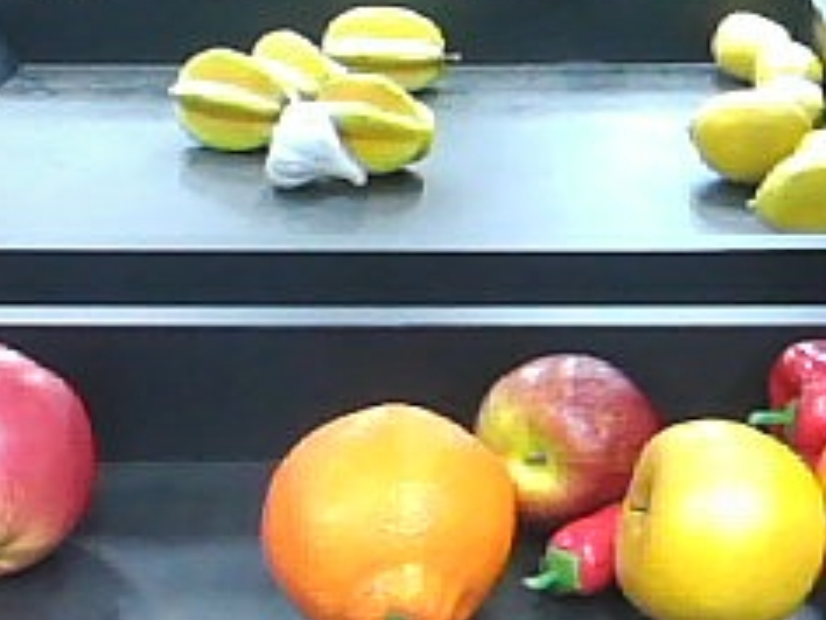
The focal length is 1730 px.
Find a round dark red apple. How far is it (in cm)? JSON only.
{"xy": [565, 422], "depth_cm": 72.6}
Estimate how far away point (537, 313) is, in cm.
81.9
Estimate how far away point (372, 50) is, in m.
1.454
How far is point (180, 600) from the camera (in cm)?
71.4
